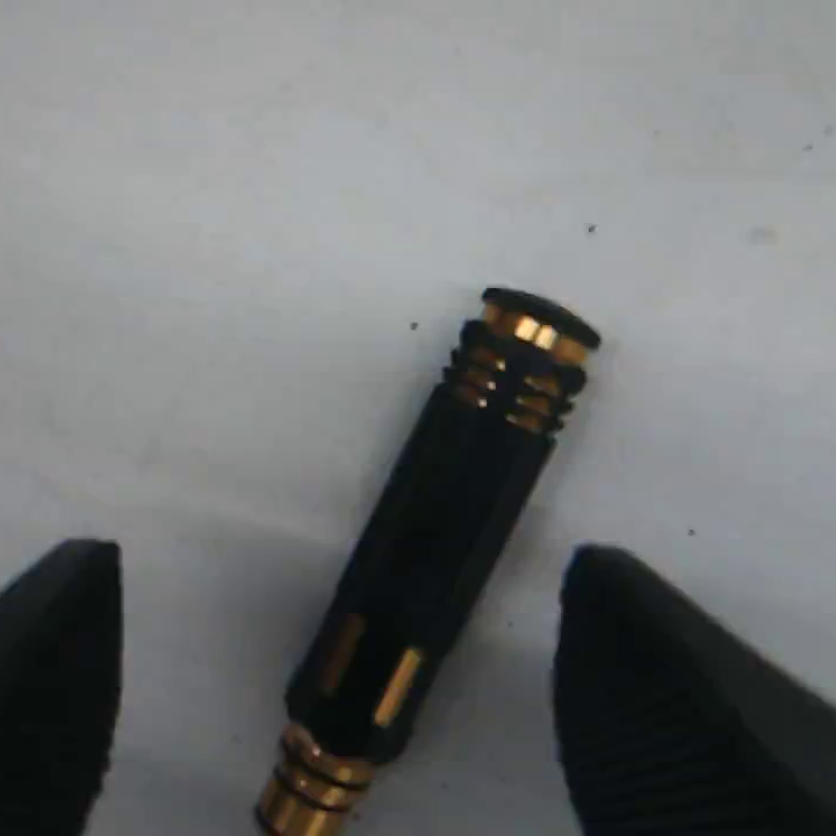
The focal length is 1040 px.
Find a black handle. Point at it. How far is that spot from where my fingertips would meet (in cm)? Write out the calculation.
Where the fingertips would meet: pixel (339, 620), depth ≈ 12.1 cm
Black handle: pixel (442, 523), depth ≈ 13.8 cm
Ahead = object depth − fingertip depth = 13.8 − 12.1 = 1.7 cm
Right of the fingertips ≈ 1.4 cm
Down from the fingertips ≈ -0.9 cm
Straight-line distance = √(ahead² + right² + down²) = √(1.7² + 1.4² + (-0.9)²) = 2.4 cm
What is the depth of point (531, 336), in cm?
13.6
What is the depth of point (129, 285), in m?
0.160
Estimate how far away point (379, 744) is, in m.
0.141
